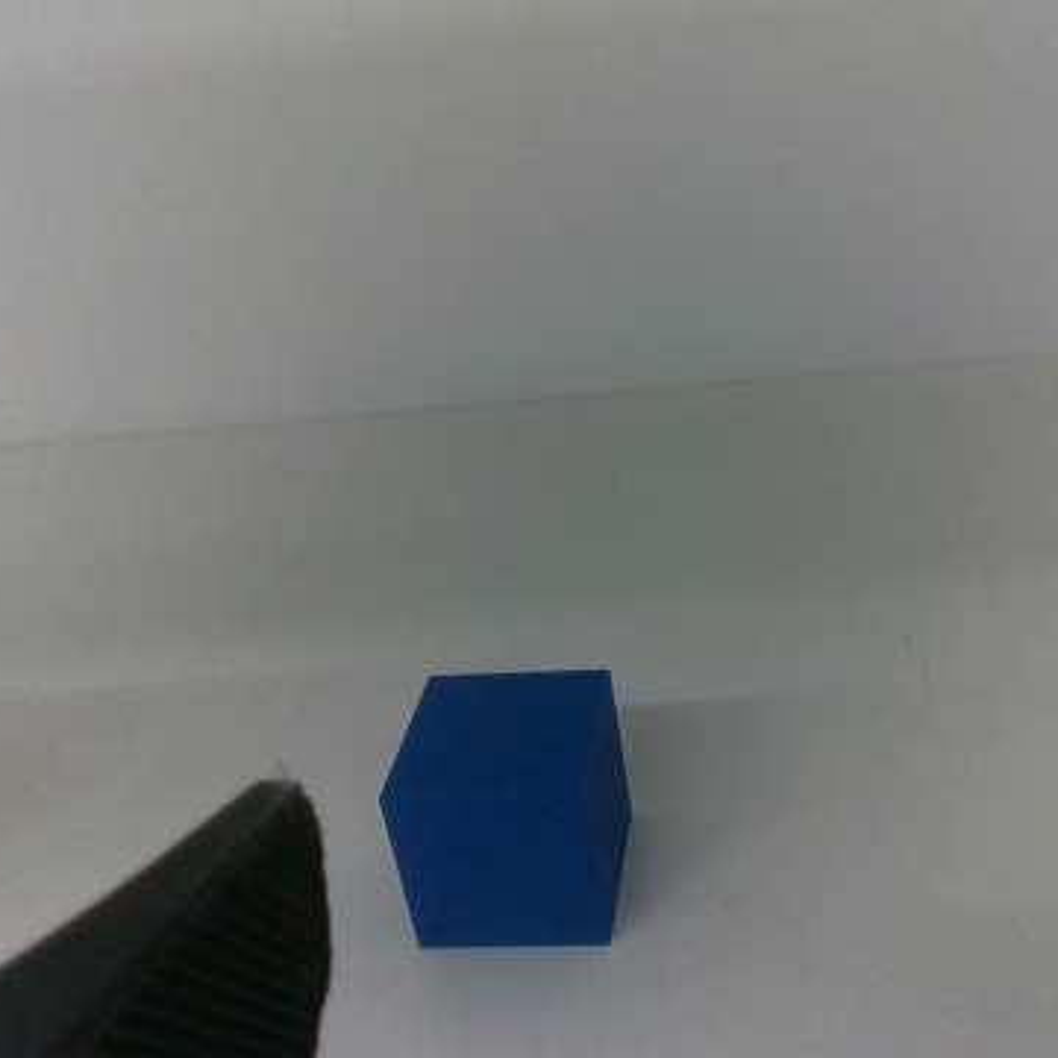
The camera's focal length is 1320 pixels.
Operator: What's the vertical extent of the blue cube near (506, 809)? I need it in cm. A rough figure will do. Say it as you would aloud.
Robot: five centimetres
